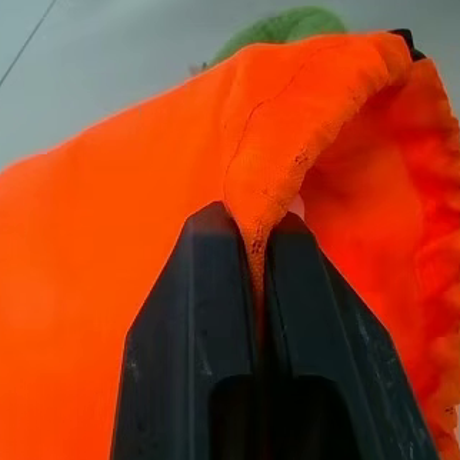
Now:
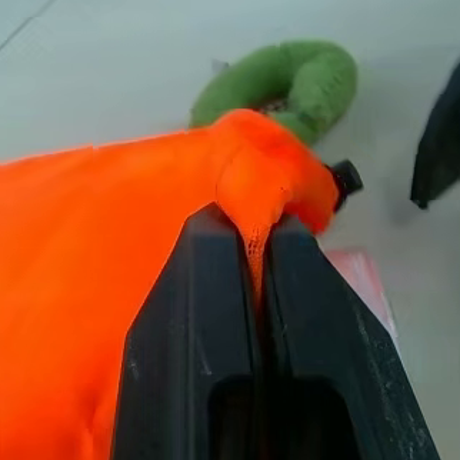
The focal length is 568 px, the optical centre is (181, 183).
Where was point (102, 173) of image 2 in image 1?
[101, 150]
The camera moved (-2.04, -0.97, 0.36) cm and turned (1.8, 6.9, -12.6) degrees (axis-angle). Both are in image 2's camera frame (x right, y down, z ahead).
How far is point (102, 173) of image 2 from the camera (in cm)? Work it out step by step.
In image 1: (101, 150)
Lens distortion: small
Corrected for the turn = (101, 150) rotated by (-1.8, -6.9, 12.6) degrees = (38, 143)
Parallax in x = 38 - 102 = -64 px
Pixels from centre = 38 - 181 = -143 px
Depth = (focal length * move right - pixels from centre * move ahead) / parallax = (568 * (-2.04) - (-143) * 0.36) / (-64) = (-1158.72 - (-51.48)) / (-64) = -1107.24 / (-64) = 17.3 cm
